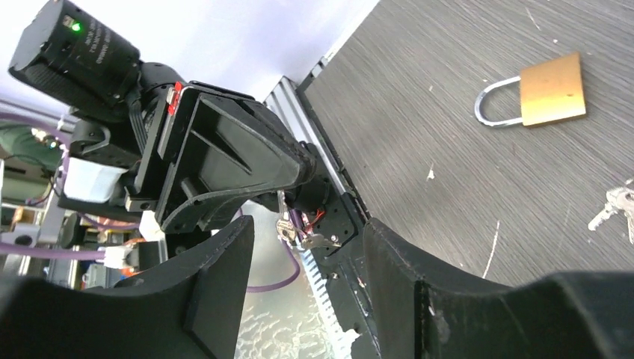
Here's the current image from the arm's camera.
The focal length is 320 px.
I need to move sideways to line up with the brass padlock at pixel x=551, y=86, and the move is 239 millimeters right.
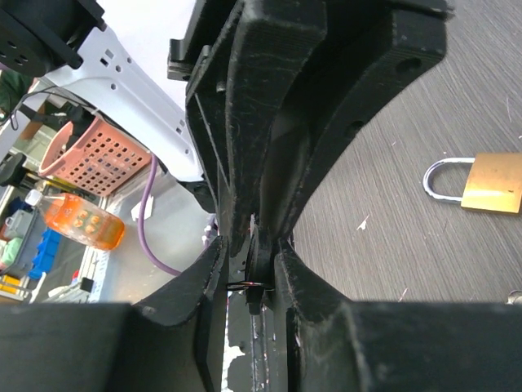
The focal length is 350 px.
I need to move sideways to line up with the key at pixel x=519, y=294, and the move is 229 millimeters right.
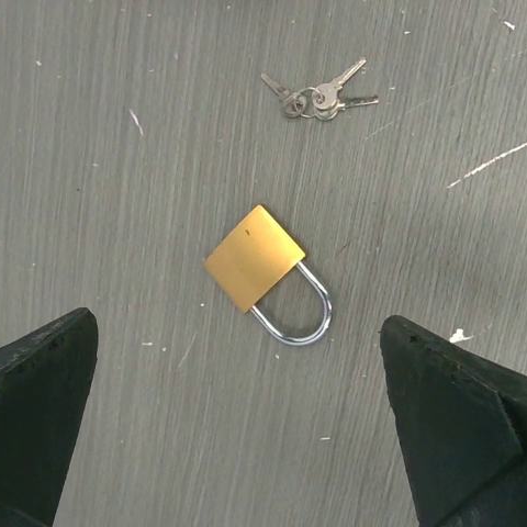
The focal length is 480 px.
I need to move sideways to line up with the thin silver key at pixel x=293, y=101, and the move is 38 millimeters right.
